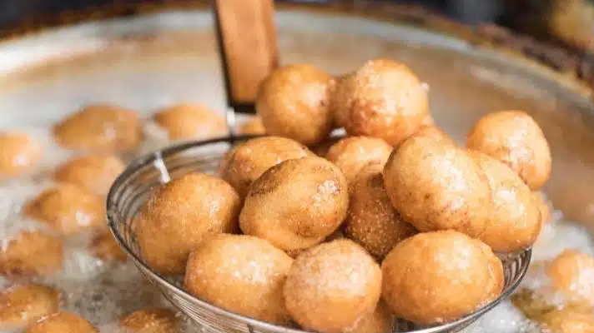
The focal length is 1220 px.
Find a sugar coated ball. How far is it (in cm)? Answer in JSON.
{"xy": [440, 276], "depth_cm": 43.6}
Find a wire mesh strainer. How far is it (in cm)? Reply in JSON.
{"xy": [250, 327], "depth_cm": 44.3}
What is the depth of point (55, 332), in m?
0.48
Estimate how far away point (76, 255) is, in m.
0.55
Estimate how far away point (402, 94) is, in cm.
50.6
